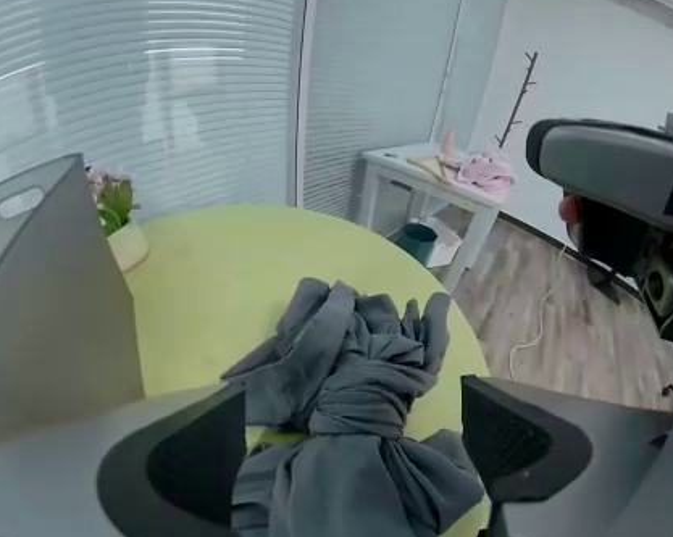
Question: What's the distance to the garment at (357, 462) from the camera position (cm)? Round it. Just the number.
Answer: 14

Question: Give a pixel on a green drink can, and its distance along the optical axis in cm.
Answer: No green drink can visible.

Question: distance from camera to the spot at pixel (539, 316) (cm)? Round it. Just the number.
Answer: 126

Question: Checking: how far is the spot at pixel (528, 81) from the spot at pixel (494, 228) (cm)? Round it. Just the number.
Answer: 140

